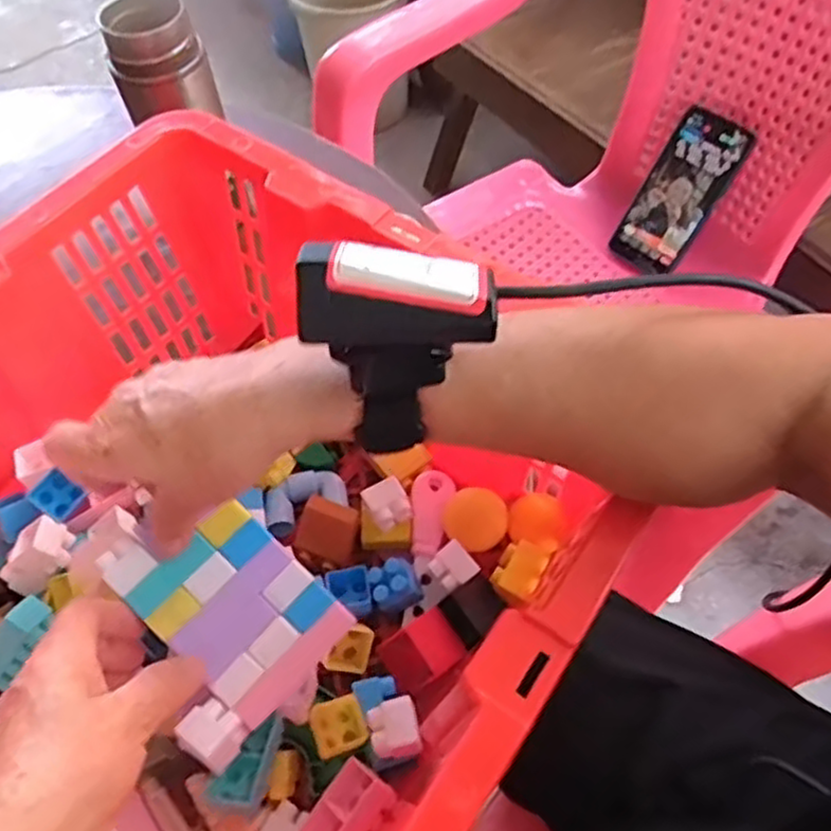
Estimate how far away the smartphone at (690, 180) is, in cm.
77.4
